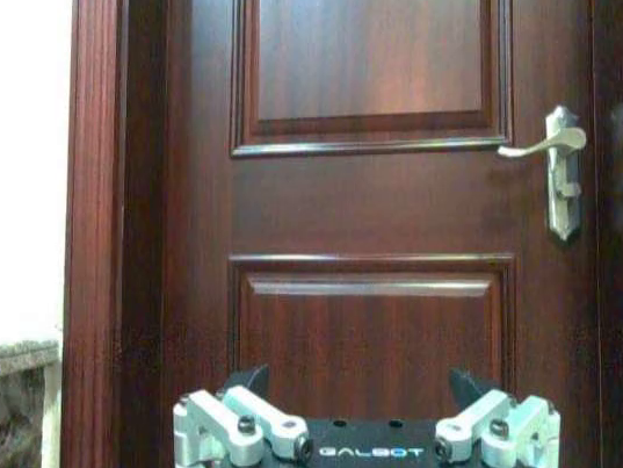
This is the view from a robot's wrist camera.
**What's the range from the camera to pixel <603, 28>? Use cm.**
51.0 centimeters

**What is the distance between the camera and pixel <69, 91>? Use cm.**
58.4 centimeters

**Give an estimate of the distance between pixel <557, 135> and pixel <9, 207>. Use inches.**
31.1 inches

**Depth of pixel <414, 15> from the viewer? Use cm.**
60.3 centimeters

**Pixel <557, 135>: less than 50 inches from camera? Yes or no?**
yes

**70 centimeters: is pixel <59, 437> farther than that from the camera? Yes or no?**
no

